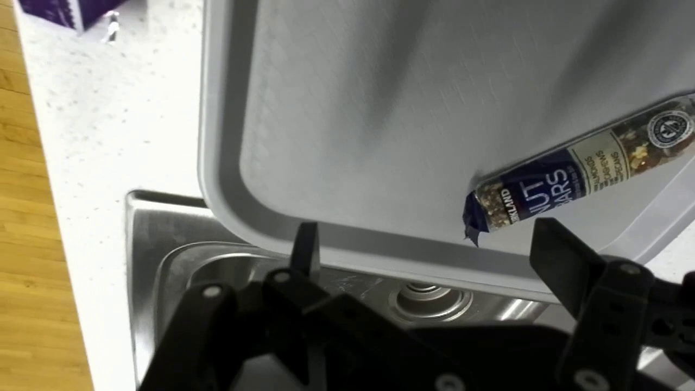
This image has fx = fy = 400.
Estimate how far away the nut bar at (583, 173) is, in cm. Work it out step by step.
True span: about 3.3 cm
Edge pixels: (569, 140), (592, 193)
Apparent span = sqrt((592 - 569)^2 + (193 - 140)^2) = 58 px
Distance = focal length * true span / apparent span = 400 * 3.3 / 58 = 22.8 cm
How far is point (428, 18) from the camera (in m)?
0.19
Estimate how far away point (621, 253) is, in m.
0.28
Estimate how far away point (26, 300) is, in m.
1.64
